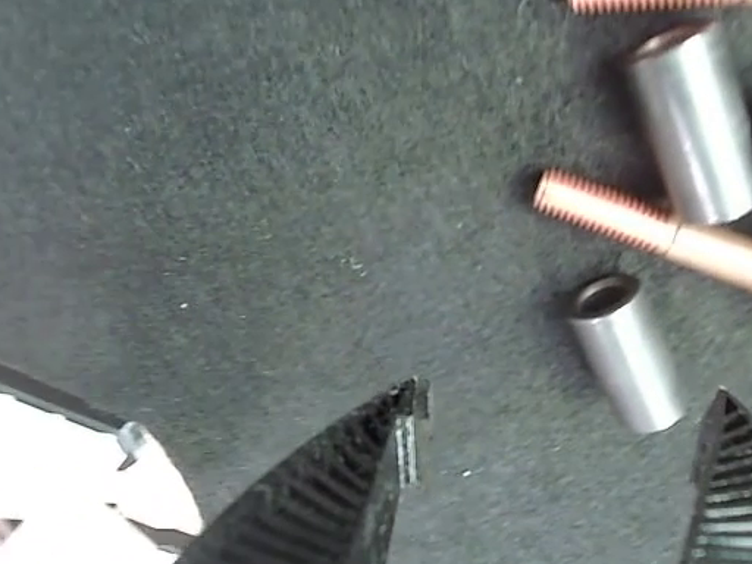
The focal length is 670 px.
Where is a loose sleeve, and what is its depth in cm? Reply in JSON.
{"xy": [629, 357], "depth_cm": 16.6}
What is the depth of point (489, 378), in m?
0.181
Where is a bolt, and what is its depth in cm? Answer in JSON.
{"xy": [695, 248], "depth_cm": 15.0}
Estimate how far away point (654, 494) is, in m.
0.199
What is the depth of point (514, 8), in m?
0.135
